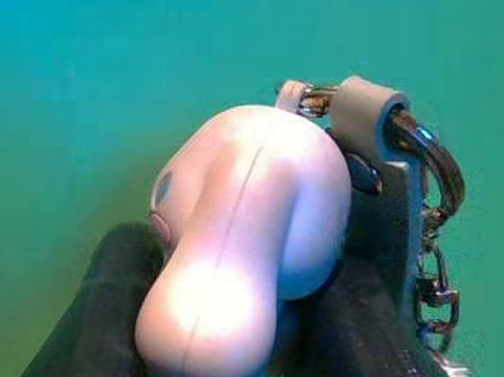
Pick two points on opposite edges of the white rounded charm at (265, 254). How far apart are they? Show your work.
Physical span: about 2.4 cm
Edge pixels: (155, 229), (331, 269)
Apparent span = sqrt((331 - 155)^2 + (269 - 229)^2) = 180 px
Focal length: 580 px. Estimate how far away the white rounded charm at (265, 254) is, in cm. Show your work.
Depth = focal length * physical span / apparent span = 580 * 2.4 / 180 = 7.7 cm
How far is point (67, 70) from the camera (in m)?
0.104
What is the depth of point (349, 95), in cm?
8.6
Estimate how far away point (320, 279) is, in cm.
7.7
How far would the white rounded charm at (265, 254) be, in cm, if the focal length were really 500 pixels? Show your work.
Depth = focal length * physical span / apparent span = 500 * 2.4 / 180 = 6.7 cm
